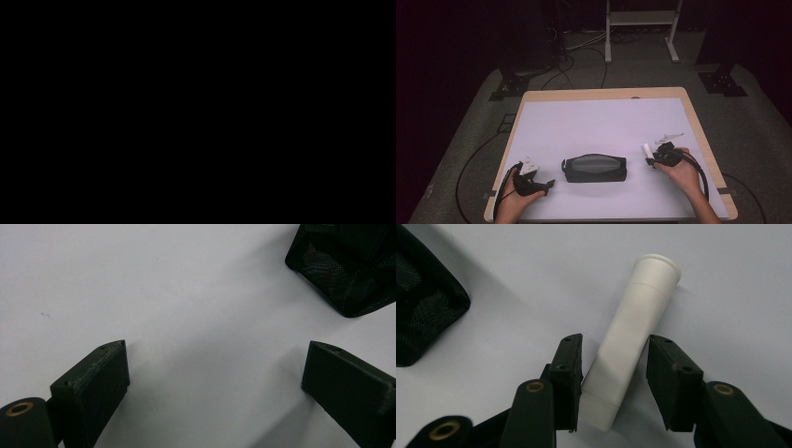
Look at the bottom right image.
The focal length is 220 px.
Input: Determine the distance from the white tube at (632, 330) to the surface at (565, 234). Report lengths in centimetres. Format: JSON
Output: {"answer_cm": 10.2}
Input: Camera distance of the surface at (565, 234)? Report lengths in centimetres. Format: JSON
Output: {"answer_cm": 15.2}
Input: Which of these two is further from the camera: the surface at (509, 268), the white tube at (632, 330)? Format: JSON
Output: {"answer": "surface at (509, 268)"}
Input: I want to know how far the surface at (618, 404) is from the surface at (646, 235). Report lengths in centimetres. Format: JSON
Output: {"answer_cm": 11.8}
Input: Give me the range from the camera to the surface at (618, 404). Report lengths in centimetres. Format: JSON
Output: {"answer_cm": 8.0}
